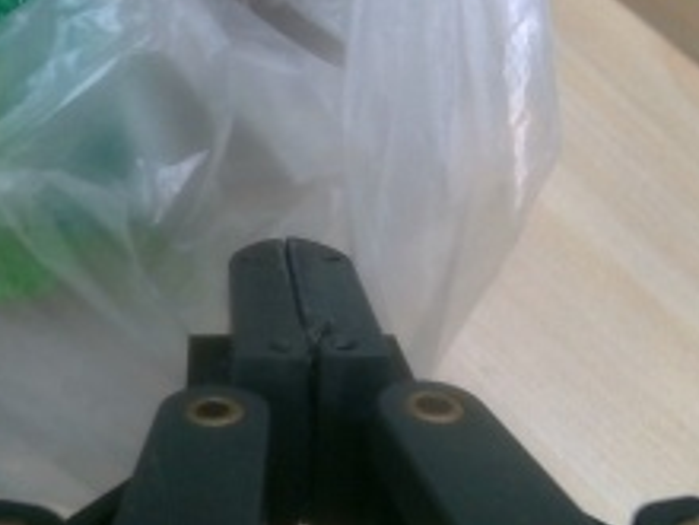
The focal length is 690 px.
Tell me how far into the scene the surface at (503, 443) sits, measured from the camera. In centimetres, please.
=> 7.0 cm
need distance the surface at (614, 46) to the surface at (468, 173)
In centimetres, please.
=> 7.2 cm
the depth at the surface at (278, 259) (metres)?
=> 0.113 m
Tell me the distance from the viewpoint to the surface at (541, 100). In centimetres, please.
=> 21.4 cm
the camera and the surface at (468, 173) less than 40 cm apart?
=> yep
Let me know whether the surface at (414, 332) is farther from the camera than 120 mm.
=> yep
